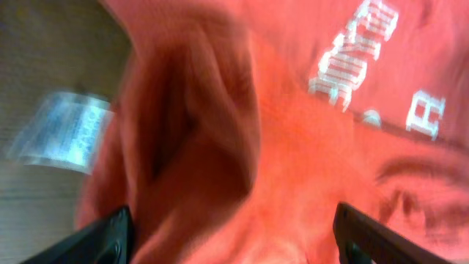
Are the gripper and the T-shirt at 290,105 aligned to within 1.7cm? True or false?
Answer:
false
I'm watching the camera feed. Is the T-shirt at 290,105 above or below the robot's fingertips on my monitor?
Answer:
above
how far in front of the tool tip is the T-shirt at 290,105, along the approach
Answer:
8.1cm
